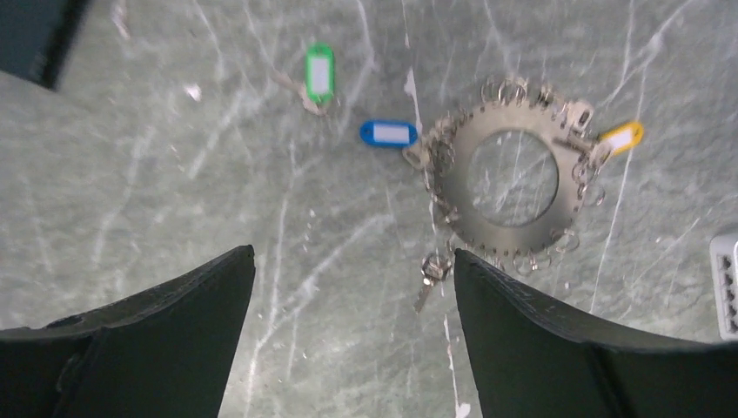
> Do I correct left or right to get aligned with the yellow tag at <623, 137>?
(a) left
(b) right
b
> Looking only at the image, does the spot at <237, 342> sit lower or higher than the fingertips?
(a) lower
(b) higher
a
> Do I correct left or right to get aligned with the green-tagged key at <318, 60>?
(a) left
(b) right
a
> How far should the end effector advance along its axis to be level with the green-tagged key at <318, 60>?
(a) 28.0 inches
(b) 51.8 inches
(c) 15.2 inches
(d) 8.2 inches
d
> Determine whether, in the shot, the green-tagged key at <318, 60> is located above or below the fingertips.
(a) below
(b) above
b
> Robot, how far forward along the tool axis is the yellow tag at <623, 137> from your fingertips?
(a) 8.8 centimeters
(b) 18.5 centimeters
b
